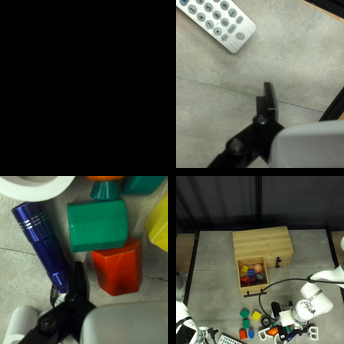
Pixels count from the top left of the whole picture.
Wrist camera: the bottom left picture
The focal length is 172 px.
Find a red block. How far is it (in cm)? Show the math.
Location: (118, 269)
Opposite edges: (96, 273), (141, 262)
Size in the image = √((141 − 96)² + (273 − 262)²) = 46 px
Actual size ≈ 3.8 cm
Depth = focal length × actual size / size in the image = 172 × 3.8 / 46 = 14.2 cm
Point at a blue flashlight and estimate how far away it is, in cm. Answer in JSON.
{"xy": [44, 246], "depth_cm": 14.2}
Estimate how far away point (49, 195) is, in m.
0.106
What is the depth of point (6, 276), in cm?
18.3
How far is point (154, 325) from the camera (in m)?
0.070
